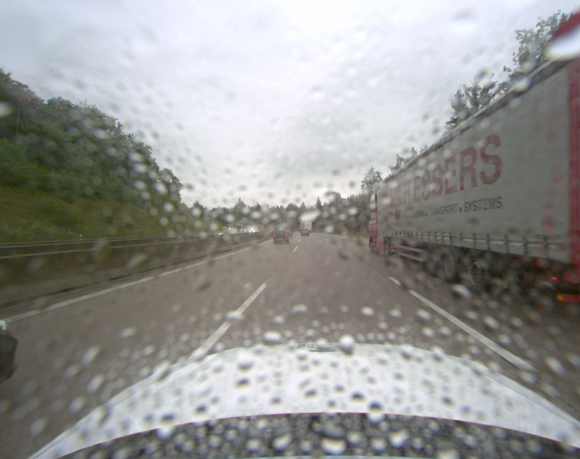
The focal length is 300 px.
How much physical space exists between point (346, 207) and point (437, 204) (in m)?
70.0

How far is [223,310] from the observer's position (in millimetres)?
5933

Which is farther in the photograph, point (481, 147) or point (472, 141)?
point (472, 141)

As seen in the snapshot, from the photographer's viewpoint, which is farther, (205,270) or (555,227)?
(205,270)

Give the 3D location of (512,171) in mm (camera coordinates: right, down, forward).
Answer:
(3962, -1013, 5061)

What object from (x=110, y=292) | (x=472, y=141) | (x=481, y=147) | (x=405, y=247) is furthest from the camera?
(x=405, y=247)

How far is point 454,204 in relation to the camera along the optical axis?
7348 millimetres

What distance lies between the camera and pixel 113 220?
51.2 meters

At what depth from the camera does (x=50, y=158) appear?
225ft

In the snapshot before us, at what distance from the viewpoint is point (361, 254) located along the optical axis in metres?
17.1

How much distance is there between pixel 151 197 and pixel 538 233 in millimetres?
86937

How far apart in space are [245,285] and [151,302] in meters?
2.40

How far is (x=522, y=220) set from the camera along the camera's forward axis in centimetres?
480

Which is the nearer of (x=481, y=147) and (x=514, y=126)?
(x=514, y=126)

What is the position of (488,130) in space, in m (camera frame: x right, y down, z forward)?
(4.01, -1.95, 5.76)

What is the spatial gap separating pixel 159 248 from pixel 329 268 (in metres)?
7.38

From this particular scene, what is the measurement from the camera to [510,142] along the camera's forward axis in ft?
16.7

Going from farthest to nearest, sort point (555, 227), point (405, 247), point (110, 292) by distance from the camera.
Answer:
1. point (405, 247)
2. point (110, 292)
3. point (555, 227)

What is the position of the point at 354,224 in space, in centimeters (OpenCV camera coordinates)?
(1674, -120, 7722)

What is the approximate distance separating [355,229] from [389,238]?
2566 inches

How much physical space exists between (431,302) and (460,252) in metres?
2.07

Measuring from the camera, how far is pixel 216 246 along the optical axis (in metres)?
21.1

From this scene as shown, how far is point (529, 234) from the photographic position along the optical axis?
458 cm
